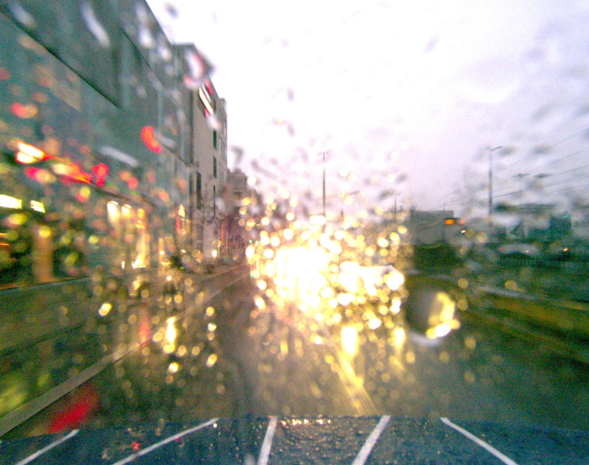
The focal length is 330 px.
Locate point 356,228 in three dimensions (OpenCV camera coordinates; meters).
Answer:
(1.72, -0.09, 9.48)

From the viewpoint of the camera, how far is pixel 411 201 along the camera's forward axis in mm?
31621

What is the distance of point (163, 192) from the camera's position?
2395 centimetres

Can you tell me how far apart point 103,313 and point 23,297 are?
4348 millimetres

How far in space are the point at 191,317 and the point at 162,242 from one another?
16.8 metres

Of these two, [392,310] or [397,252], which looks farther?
[397,252]

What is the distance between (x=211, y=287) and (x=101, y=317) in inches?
227

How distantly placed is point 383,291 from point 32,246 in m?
12.0

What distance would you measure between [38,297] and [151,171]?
563 centimetres

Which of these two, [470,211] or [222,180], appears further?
[222,180]

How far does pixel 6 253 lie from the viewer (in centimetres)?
1065

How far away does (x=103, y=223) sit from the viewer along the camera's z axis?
15844mm

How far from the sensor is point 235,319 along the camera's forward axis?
25.2ft

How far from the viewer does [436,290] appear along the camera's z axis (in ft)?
31.0

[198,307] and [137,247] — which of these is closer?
[198,307]

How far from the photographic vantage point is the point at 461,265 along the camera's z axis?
837 cm

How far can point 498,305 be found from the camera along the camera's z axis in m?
6.63

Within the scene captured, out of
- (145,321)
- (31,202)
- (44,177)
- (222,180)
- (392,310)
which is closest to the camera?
(145,321)

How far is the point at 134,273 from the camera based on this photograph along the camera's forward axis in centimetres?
1873

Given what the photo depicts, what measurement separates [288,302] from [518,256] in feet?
18.6

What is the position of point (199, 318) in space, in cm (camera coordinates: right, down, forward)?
(-236, 212, 791)

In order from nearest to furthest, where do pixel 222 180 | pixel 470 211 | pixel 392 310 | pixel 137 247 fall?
pixel 392 310
pixel 137 247
pixel 470 211
pixel 222 180

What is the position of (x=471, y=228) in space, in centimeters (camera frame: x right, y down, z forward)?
(1089, -19, 2135)
